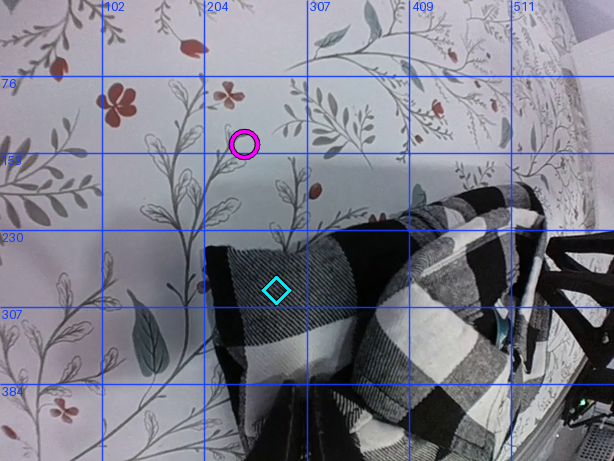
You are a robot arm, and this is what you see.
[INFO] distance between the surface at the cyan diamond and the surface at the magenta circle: 6.2 centimetres
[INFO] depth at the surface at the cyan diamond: 10.3 centimetres
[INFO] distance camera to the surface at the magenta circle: 12.9 centimetres
